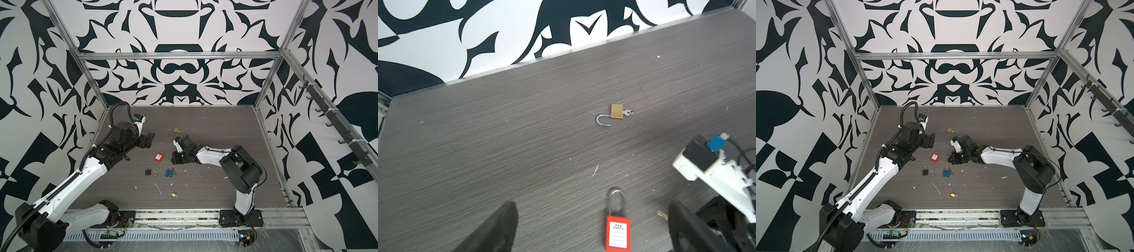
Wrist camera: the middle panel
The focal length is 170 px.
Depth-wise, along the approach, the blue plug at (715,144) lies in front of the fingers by 103 millimetres.
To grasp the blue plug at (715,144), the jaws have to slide right.
